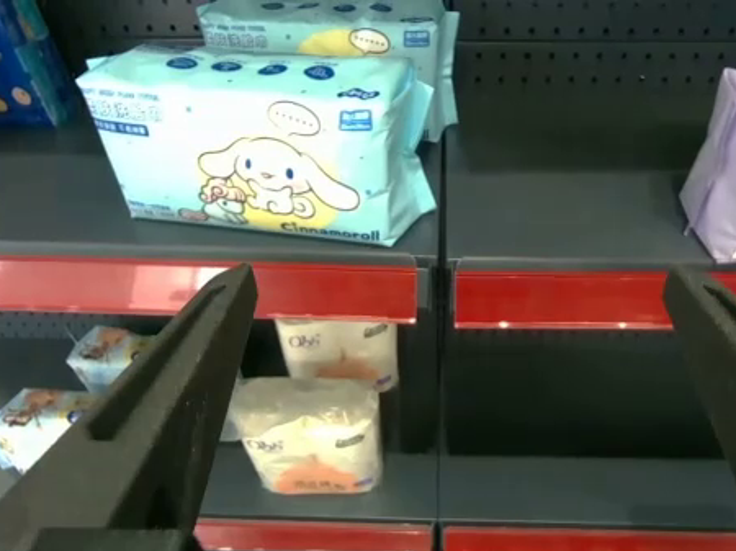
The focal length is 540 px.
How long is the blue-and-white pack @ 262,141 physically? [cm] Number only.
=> 20.5
